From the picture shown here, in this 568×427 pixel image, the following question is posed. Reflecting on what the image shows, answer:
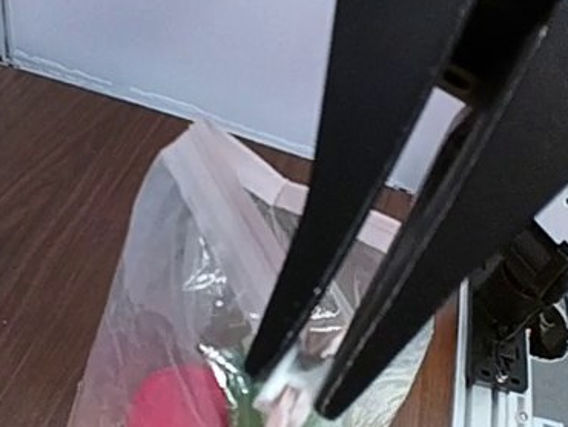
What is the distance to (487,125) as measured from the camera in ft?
0.213

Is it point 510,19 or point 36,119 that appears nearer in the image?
point 510,19

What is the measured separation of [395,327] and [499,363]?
1.530 ft

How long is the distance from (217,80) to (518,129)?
640 mm

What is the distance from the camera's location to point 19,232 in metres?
0.470

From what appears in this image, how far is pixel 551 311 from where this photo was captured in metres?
0.550

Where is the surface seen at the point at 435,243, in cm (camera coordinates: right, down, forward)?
(2.2, 0.4, 7.2)

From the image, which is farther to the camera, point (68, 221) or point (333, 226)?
point (68, 221)

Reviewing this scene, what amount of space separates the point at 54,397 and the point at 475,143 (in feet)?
1.315

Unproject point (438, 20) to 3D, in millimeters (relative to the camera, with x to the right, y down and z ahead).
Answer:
(21, -25, 64)

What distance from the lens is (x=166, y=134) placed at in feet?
2.053

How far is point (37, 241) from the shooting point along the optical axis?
47.0 centimetres

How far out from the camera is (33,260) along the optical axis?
45.4cm

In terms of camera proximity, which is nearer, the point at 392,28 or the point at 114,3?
the point at 392,28

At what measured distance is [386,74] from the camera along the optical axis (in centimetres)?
6.8

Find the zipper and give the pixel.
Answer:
(274,409)

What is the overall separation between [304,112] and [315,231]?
61.1 centimetres

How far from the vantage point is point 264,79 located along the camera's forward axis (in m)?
0.654
